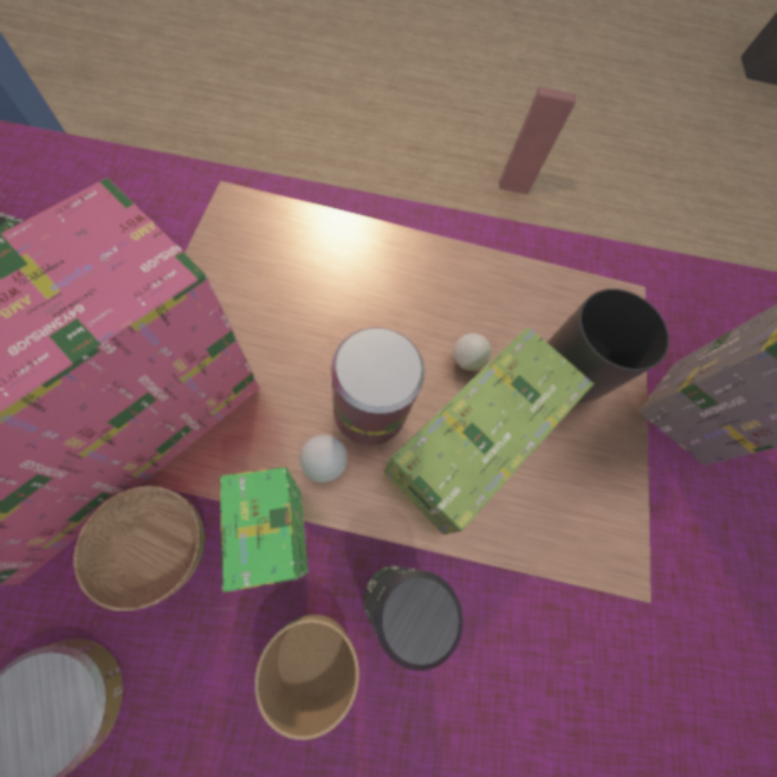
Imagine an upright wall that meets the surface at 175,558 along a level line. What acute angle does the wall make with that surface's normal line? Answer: 1 deg
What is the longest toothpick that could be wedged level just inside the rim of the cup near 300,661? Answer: 0.07 m
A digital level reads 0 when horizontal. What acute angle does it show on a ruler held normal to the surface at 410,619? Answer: 90 deg
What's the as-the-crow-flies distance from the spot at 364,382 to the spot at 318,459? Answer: 0.09 m
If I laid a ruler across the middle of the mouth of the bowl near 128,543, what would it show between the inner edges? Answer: 0.09 m
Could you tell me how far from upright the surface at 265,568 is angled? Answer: 90 deg
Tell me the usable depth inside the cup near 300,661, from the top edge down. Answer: 0.06 m
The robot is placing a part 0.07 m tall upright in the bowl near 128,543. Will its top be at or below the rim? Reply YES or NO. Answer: NO
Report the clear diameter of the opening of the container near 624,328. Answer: 0.08 m
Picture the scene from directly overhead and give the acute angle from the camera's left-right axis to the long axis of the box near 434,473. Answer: 44 deg
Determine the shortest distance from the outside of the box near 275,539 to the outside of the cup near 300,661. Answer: 0.03 m
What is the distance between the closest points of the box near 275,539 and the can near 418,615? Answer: 0.05 m
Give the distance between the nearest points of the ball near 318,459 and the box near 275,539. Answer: 0.01 m
